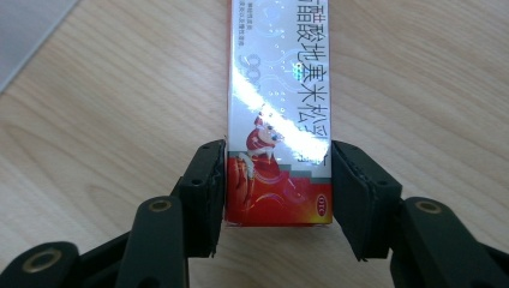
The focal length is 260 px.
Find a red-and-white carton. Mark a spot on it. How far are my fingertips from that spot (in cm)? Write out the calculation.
Where the fingertips would meet: at (274, 163), depth ≈ 11.2 cm
Red-and-white carton: at (279, 108), depth ≈ 9.4 cm
Forward = object depth - fingertip depth = 9.4 - 11.2 = -1.8 cm
Right of the fingertips ≈ 0.0 cm
Down from the fingertips ≈ -2.1 cm
Total distance = √(forward² + right² + down²) = √((-1.8)² + 0.0² + (-2.1)²) = 2.8 cm
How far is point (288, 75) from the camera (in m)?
0.09
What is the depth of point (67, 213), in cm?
11.9
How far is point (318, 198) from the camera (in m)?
0.09
